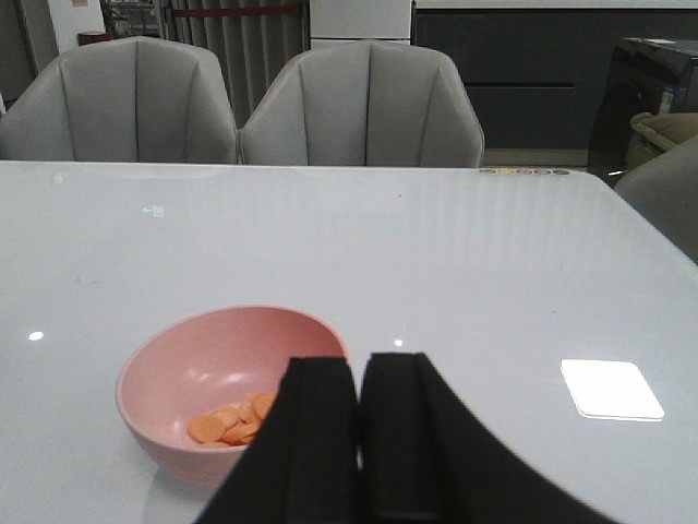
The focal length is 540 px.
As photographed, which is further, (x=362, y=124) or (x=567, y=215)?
(x=362, y=124)

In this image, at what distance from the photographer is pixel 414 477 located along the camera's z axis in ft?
0.274

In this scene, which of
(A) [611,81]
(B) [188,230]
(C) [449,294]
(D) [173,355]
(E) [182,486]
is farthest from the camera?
(A) [611,81]

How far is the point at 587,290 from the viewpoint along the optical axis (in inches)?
20.28

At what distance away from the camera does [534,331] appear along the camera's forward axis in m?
0.453

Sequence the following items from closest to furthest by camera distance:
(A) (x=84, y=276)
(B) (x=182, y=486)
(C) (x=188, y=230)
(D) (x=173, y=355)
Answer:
(B) (x=182, y=486)
(D) (x=173, y=355)
(A) (x=84, y=276)
(C) (x=188, y=230)

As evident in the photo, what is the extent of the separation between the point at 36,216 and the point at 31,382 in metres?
0.364

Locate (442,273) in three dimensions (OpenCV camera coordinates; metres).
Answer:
(0.098, 0.024, 0.545)

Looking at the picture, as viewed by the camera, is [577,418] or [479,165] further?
[479,165]

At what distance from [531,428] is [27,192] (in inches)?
29.01

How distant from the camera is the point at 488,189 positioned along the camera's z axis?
0.773m

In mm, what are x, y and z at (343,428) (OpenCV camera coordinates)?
(-1, 30, 91)

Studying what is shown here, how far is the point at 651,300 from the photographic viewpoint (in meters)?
0.499

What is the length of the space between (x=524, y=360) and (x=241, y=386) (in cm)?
21.5

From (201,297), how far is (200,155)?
67.6 cm

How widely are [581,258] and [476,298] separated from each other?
15.6cm

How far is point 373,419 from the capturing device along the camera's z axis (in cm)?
9.6

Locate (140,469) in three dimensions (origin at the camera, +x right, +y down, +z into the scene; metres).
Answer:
(-0.123, 0.131, 0.324)

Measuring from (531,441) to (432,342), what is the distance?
11.6 cm

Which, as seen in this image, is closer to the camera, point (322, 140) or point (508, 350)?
point (508, 350)

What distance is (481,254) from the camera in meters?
0.583

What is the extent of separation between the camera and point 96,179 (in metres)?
0.819

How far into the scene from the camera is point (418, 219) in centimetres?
67.1
